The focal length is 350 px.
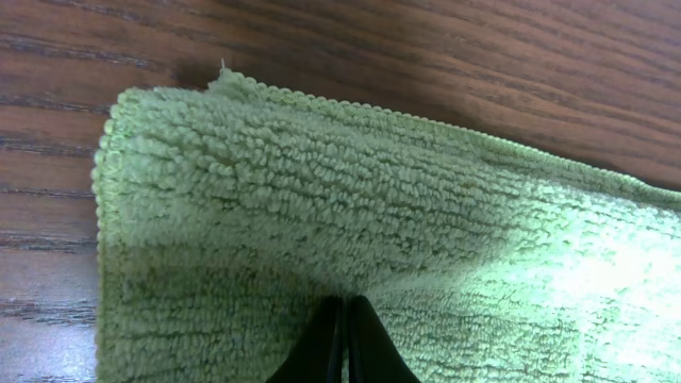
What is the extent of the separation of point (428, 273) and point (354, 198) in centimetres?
3.3

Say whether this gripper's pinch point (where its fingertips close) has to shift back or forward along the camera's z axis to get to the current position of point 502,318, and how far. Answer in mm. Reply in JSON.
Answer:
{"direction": "forward", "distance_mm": 18}

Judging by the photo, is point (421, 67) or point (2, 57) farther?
point (421, 67)

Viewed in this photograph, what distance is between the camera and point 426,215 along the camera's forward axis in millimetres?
94

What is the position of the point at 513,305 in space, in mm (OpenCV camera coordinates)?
(56, 38, 114)

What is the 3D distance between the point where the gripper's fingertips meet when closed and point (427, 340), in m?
0.030

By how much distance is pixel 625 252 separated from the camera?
0.395ft

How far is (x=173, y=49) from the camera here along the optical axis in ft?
0.277

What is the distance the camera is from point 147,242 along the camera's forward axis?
0.246ft

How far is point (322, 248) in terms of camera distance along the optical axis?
0.086 m

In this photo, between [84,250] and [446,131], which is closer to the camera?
[84,250]

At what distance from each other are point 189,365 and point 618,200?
14.1cm

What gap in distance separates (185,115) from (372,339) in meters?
0.060

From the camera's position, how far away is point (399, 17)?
10.5 cm

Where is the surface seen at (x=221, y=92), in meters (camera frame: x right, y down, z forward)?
(-0.029, -0.024, 0.083)

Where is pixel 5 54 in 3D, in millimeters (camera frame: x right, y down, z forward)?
(-72, -29, 73)

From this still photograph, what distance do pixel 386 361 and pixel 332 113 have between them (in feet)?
0.202

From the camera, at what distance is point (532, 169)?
0.372ft

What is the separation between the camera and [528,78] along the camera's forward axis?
0.406 ft

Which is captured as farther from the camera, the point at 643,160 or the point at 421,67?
the point at 643,160

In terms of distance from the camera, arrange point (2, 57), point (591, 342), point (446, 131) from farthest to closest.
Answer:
point (591, 342)
point (446, 131)
point (2, 57)

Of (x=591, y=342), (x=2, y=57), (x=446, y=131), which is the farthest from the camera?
(x=591, y=342)

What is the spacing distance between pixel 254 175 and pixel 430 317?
0.067 meters

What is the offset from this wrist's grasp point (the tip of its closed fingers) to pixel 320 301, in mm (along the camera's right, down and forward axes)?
(-5, -5, -4)

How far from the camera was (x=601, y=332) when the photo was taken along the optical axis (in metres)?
0.130

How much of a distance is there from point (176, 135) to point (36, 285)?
0.156ft

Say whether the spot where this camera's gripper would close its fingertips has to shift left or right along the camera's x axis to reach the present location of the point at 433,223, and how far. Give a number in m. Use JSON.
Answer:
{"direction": "right", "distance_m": 0.026}
